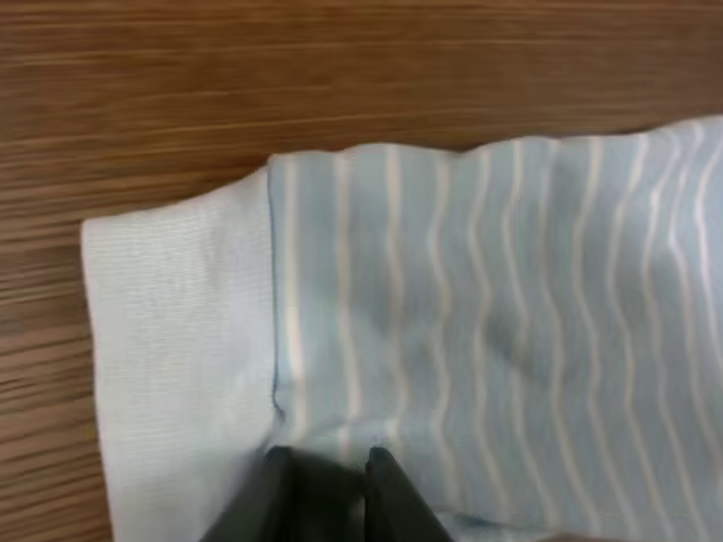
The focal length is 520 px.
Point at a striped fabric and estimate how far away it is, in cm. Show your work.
Pixel: (560, 298)
Edge pixels: (555, 139), (555, 531)
Size in the image = 531 - 139 = 392 px
Physical size: about 8.6 cm
Depth = focal length * physical size / size in the image = 520 * 8.6 / 392 = 11.4 cm
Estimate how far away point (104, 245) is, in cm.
9.0
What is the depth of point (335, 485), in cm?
7.7
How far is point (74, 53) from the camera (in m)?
0.092
